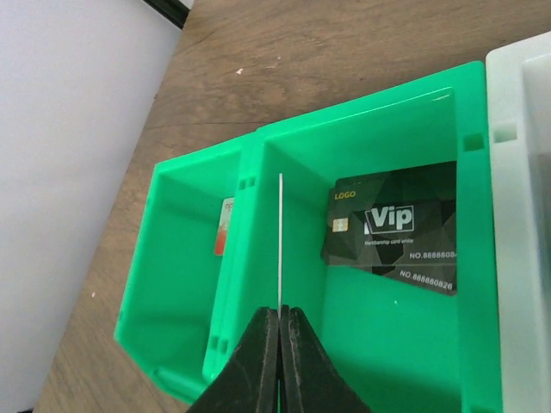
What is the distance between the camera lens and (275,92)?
0.336m

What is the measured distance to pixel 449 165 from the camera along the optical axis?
0.184 m

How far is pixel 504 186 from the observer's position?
0.353 ft

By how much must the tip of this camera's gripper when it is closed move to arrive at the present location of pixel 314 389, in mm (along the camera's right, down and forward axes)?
(5, -4, -40)

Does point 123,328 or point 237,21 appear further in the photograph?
point 237,21

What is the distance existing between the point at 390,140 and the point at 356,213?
56mm

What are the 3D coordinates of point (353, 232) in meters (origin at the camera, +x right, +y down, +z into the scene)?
(0.050, 0.017, 0.212)

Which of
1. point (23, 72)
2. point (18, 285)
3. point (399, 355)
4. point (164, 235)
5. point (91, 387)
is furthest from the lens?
point (18, 285)

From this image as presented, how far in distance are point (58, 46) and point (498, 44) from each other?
0.568 meters

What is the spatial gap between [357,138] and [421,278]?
81 mm

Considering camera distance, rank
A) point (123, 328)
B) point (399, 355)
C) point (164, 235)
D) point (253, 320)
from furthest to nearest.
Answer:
point (164, 235) > point (123, 328) > point (399, 355) > point (253, 320)

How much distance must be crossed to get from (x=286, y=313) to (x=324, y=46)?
0.932 ft

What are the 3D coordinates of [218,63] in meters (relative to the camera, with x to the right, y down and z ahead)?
(-0.072, -0.187, 0.435)

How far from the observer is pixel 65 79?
0.514 metres

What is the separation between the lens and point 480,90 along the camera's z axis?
12.3cm

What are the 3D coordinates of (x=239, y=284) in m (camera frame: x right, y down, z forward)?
(-0.018, 0.040, 0.173)

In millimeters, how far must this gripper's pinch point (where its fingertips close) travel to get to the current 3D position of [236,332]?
80

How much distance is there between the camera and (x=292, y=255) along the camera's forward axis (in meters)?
0.204

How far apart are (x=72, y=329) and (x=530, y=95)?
584mm

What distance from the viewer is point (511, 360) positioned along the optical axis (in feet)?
0.309

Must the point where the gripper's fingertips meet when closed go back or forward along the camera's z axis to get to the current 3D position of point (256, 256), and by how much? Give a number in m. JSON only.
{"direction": "forward", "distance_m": 0.086}

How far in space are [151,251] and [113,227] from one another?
279 mm

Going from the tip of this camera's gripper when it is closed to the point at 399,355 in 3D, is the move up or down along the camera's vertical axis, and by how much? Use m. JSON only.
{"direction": "down", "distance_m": 0.049}

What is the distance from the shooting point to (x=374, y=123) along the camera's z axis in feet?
0.527

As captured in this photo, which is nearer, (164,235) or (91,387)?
(164,235)

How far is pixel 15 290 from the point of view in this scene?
0.515 meters

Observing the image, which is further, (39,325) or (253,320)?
(39,325)
